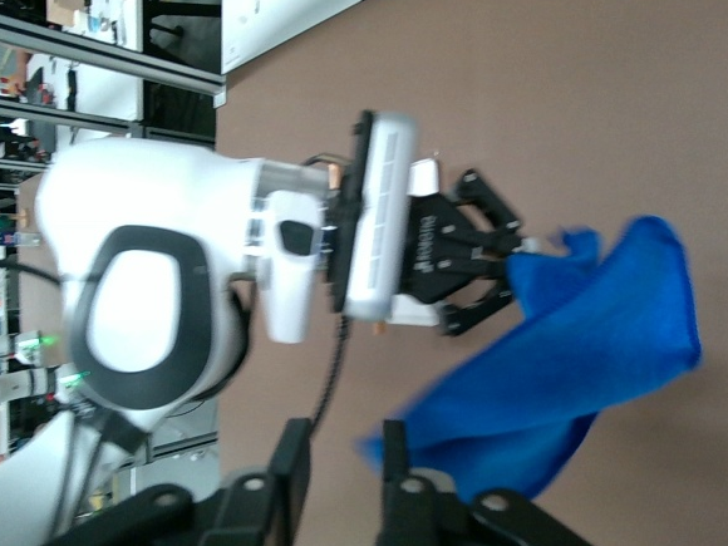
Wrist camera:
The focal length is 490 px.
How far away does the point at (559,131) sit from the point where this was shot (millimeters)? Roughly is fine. 548 mm
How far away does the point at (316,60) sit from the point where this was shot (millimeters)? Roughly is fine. 876 mm
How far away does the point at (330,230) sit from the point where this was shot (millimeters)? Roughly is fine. 311 mm
